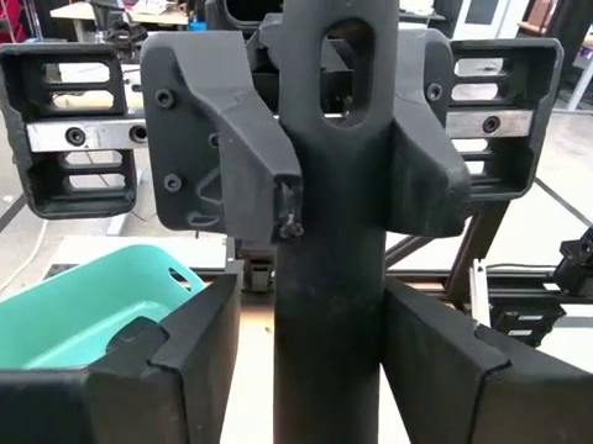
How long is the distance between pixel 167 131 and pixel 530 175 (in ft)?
0.447

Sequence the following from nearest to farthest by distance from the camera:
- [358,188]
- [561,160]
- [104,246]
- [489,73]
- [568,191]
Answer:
[358,188], [489,73], [104,246], [568,191], [561,160]

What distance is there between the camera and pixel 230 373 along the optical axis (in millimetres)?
93

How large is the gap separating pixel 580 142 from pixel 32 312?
4885mm

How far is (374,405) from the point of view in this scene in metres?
0.097

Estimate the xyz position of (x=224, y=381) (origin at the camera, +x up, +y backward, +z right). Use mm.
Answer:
(-35, -85, -16)

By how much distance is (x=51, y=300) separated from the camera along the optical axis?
547 millimetres

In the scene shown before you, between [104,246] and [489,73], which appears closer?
[489,73]

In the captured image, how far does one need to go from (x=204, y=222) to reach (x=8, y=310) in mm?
536

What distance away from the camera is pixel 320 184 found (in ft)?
0.281

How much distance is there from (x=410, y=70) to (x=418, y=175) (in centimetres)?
4.4

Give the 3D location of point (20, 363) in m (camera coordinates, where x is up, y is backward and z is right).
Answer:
(-0.197, -0.524, -0.383)

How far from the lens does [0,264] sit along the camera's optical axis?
6.347 ft

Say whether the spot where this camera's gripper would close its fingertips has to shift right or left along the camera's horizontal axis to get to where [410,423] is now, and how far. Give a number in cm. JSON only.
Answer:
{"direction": "right", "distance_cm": 2.1}

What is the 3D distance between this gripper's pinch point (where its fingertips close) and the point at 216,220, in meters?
0.035

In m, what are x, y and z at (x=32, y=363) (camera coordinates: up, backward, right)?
(-0.202, -0.540, -0.377)

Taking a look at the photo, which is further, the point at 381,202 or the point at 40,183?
the point at 40,183

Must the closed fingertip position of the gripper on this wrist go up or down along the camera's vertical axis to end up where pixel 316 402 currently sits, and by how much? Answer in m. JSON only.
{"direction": "down", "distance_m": 0.022}

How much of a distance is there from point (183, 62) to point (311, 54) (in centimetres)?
3.9

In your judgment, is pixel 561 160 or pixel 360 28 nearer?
pixel 360 28

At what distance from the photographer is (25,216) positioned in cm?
228.2

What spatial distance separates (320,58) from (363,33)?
0.010m

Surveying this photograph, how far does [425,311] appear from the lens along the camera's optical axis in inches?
3.20

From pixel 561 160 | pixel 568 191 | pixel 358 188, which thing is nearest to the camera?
pixel 358 188

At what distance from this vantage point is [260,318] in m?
0.683

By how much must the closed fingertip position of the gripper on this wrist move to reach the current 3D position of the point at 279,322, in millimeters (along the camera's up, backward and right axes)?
(-4, 14, -7)

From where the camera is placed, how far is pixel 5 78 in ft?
0.377
